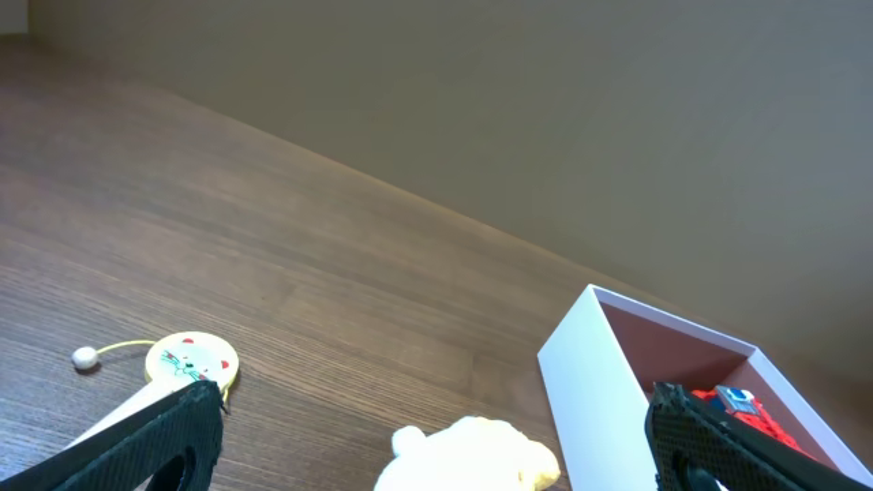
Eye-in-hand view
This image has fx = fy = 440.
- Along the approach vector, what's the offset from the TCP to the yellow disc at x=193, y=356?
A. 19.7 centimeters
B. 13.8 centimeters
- B. 13.8 centimeters
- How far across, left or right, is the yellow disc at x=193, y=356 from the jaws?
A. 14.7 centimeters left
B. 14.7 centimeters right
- A. 14.7 centimeters left
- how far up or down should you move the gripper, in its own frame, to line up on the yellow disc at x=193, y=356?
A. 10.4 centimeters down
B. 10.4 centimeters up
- A. 10.4 centimeters down
